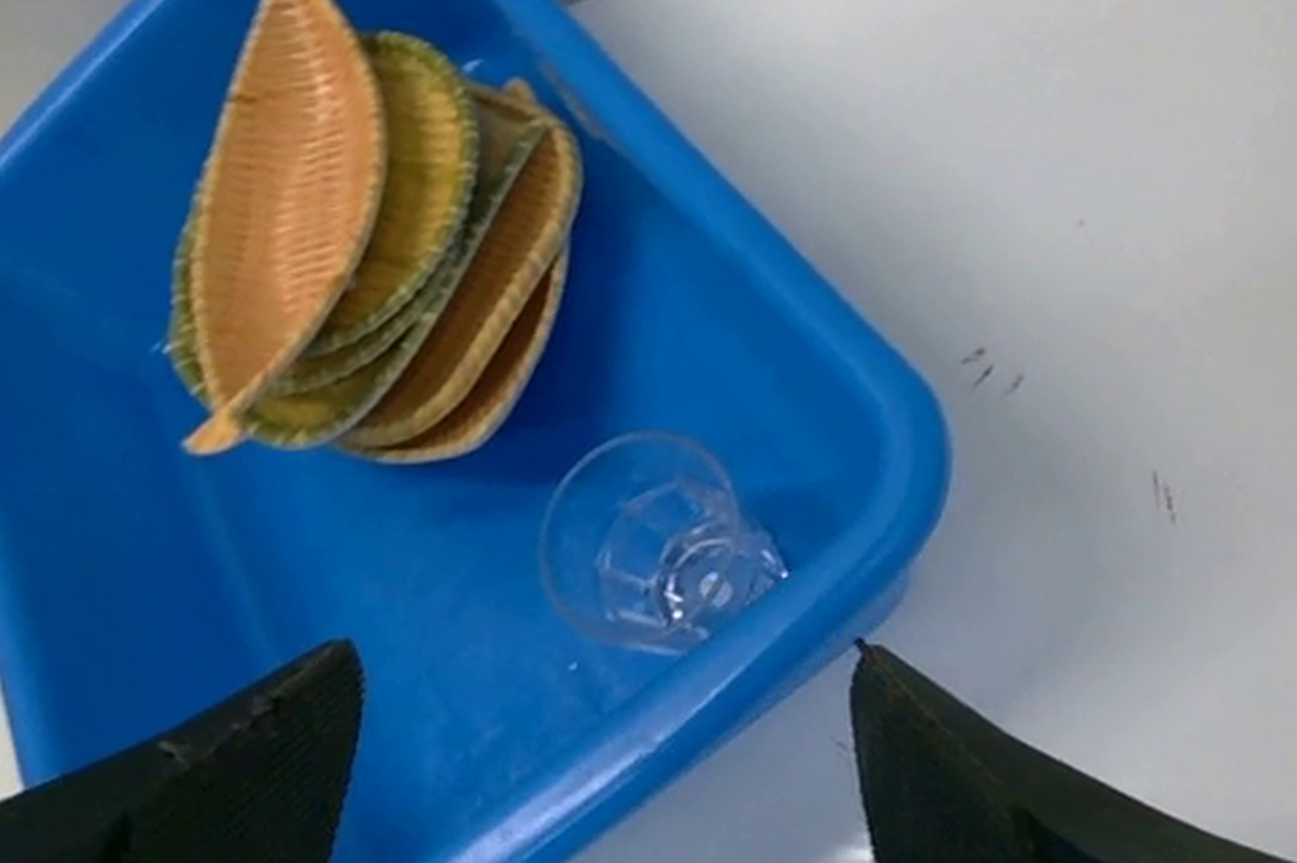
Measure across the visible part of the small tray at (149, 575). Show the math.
Actual size ≈ 36.6 cm
Edge pixels: (23, 767), (681, 140)
Size in the image = √((681 - 23)² + (767 - 140)²) = 909 px
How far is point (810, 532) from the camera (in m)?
0.464
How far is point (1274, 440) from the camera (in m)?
0.400
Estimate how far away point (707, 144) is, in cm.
55.6
